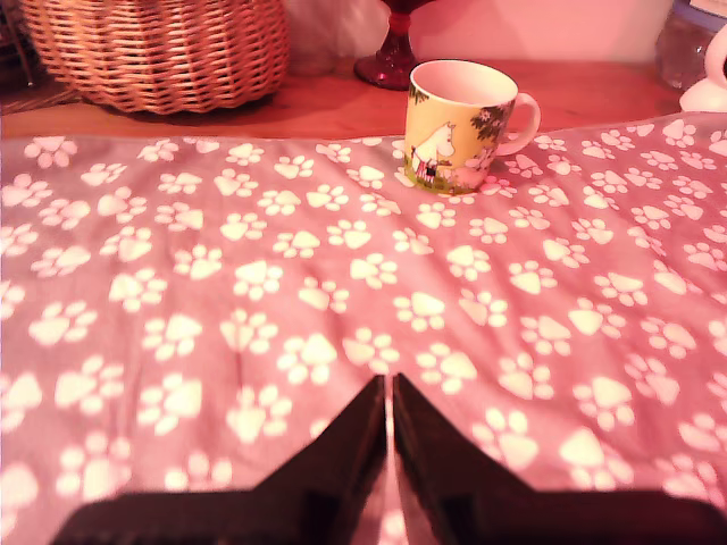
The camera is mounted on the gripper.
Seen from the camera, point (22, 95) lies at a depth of 476 millimetres.
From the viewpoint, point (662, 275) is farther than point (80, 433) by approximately 119 millimetres.
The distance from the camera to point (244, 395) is 263 millimetres.
